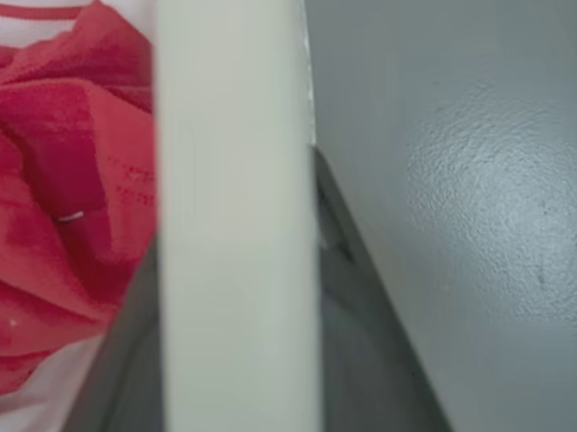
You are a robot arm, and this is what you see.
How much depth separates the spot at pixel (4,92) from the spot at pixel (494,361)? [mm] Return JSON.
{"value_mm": 110}
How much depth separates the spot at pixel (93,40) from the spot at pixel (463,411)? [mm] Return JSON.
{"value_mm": 111}
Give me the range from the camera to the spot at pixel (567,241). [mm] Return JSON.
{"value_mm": 274}
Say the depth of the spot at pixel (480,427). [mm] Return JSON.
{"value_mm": 279}
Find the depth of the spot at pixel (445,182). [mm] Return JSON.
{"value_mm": 280}
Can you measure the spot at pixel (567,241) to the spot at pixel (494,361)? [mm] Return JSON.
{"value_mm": 54}
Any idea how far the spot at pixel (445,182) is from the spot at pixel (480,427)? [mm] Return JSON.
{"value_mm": 92}
